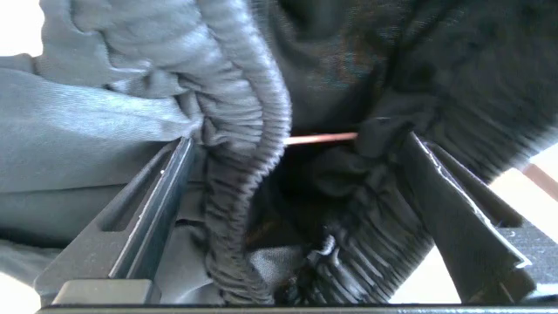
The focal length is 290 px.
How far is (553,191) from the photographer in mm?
1259
